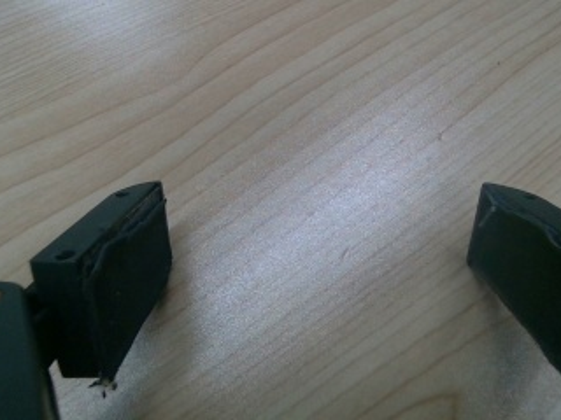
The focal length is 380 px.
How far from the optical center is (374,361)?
93 millimetres

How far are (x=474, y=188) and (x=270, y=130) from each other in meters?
0.065

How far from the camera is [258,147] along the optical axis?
0.119 m

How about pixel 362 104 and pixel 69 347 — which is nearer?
pixel 69 347

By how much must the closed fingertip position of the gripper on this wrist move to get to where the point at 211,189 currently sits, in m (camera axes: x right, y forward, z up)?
(-0.030, 0.006, 0.001)

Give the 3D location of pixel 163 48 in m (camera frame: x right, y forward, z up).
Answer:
(-0.041, 0.137, 0.058)

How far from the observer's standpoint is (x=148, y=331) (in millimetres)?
97

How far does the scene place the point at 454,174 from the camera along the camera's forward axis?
11.4 cm

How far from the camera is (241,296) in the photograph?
0.328 ft

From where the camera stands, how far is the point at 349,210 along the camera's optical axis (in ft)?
0.360

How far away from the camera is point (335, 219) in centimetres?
10.9

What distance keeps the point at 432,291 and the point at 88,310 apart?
0.081m

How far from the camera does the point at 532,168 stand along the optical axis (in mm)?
115

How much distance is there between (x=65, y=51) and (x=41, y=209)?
62 mm

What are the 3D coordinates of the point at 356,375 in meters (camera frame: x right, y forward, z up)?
(0.019, 0.092, -0.040)

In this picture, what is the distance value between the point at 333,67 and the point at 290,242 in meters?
0.067

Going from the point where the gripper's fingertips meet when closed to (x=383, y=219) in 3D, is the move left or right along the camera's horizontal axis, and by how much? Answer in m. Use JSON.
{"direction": "right", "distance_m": 0.020}

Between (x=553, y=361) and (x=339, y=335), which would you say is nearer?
(x=553, y=361)

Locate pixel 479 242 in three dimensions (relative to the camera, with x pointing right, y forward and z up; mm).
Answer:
(48, 89, -8)

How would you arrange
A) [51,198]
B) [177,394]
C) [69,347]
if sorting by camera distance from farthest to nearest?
[51,198]
[177,394]
[69,347]

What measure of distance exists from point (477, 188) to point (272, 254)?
0.213ft

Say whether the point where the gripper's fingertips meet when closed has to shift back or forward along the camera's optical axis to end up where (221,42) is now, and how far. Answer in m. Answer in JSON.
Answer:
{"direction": "forward", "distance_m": 0.030}

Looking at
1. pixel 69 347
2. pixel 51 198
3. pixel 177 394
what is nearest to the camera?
pixel 69 347

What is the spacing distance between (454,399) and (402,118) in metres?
0.083

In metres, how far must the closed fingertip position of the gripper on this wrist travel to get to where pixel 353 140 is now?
0.025

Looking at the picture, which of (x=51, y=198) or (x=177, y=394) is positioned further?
(x=51, y=198)

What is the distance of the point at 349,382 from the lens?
91mm
